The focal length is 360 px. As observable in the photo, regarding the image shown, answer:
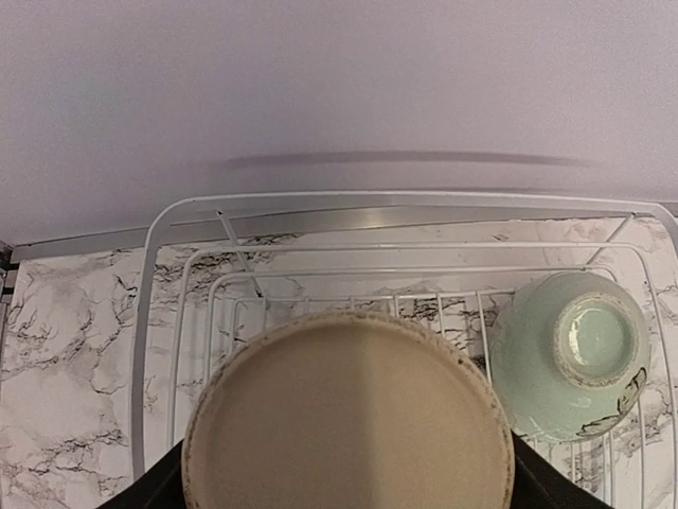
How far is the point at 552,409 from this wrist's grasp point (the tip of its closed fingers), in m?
0.138

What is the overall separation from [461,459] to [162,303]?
0.846 ft

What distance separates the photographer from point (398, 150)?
23.6 centimetres

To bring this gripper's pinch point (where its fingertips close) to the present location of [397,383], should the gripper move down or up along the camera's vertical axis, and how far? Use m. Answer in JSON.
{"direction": "up", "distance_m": 0.026}

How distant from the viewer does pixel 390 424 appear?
0.236 feet

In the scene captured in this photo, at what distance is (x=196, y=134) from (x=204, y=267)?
0.363ft

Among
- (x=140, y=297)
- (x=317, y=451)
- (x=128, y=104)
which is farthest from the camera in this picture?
(x=128, y=104)

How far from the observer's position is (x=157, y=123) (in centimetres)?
19.1

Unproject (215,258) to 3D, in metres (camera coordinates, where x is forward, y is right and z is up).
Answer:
(0.276, -0.105, 0.003)

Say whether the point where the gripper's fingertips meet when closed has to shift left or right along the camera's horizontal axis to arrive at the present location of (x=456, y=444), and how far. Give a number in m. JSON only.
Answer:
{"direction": "right", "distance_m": 0.024}

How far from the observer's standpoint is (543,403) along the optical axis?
0.551 ft

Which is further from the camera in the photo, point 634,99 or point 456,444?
point 634,99

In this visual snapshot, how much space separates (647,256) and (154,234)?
0.420 metres

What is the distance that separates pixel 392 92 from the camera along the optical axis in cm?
19.0

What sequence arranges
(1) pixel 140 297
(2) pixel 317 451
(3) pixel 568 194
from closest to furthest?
(2) pixel 317 451 → (1) pixel 140 297 → (3) pixel 568 194

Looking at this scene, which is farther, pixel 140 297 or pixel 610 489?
pixel 610 489

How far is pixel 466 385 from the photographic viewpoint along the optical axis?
75mm

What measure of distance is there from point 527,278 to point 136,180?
319mm

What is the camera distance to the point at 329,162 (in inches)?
9.53

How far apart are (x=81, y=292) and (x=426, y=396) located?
0.320 meters

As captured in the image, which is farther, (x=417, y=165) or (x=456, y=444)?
(x=417, y=165)

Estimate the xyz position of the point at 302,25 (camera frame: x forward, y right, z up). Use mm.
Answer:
(147, -21, 114)

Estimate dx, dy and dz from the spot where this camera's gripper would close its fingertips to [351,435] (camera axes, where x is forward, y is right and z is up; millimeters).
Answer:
(-22, 0, 16)

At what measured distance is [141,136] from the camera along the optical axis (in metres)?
0.198

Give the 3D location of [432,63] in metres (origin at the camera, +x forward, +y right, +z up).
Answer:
(0.171, 0.047, 0.108)

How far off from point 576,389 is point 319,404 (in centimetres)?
15.3

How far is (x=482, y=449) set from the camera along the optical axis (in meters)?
0.070
